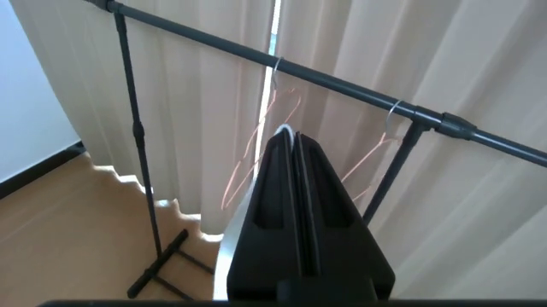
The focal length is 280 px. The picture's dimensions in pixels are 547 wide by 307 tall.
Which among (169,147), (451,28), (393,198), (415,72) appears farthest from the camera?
(169,147)

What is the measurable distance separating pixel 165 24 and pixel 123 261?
4.096 ft

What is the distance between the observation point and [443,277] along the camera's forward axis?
967 mm

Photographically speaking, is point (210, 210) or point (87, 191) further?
point (87, 191)

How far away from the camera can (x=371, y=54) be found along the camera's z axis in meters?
0.69

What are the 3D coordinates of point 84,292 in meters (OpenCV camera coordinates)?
(-0.851, 0.630, 1.247)

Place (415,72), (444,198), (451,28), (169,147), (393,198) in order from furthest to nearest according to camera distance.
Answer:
(169,147) > (393,198) > (444,198) > (415,72) > (451,28)

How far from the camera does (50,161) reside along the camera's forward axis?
1744 millimetres

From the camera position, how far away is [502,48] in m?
0.58

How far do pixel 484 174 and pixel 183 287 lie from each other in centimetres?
129.1

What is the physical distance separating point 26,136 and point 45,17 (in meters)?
0.76

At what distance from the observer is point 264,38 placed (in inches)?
30.27

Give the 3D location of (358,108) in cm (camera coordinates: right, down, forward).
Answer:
(24.2, -12.7, 78.0)

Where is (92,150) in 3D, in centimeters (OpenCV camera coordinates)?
(-112.7, -2.2, 173.7)

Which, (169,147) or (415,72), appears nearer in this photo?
(415,72)

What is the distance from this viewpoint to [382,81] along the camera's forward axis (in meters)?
0.73

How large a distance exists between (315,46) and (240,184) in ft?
2.20

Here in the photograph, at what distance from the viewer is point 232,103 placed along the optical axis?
988 millimetres

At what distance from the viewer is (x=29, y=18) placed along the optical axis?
120.9 centimetres

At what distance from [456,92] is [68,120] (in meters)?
2.04

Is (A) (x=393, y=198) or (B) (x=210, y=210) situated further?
(B) (x=210, y=210)

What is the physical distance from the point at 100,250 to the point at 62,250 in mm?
176

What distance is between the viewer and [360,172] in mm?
883
